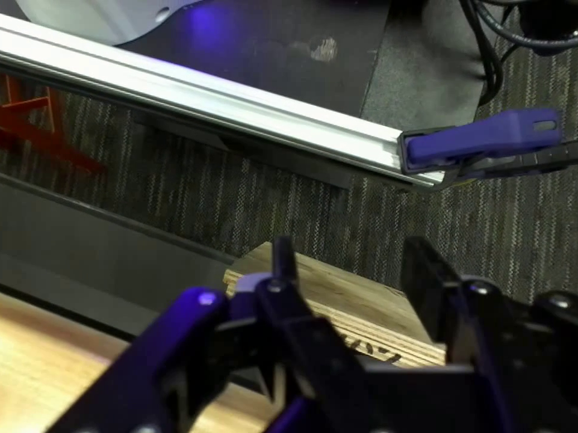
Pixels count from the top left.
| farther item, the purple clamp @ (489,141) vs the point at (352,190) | the point at (352,190) |
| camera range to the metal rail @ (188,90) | 29.4 cm |
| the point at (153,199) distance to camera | 119.7 cm |
